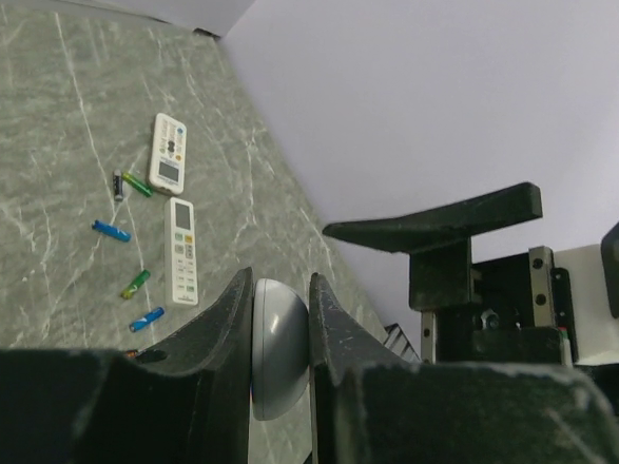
The distance between the lens and the spot at 383,269 is 846 millimetres.
The spot at 148,161 appears at a camera distance of 571 millimetres.
The spot at 446,77 appears at a camera distance of 696 millimetres.
Of the two, the spot at 498,325 and the spot at 446,95, the farther is the spot at 446,95.
Taking depth into account, the spot at 436,112 and the spot at 383,269 are 319 millimetres apart.
Looking through the camera, the spot at 356,310 is about 791 millimetres away.
The camera sees the spot at 436,112 at a depth of 719 millimetres.
